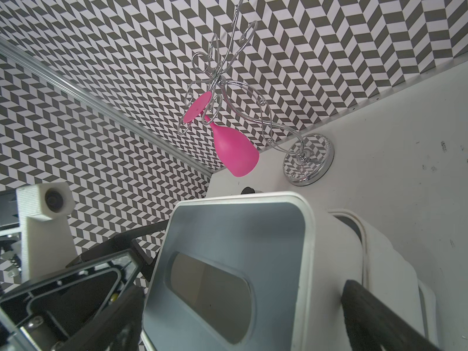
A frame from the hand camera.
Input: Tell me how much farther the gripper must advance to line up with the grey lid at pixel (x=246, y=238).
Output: 3.0 centimetres
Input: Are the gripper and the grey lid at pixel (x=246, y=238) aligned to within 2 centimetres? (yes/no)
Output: yes
